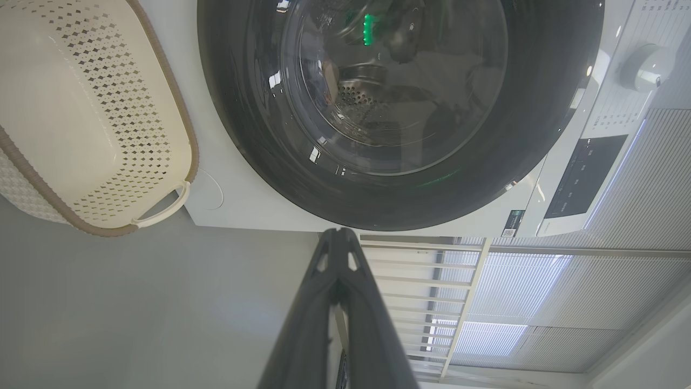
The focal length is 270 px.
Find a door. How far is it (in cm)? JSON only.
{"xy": [243, 135], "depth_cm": 37.7}
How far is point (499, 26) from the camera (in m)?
0.314
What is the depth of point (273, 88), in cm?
36.0
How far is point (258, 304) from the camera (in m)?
0.894
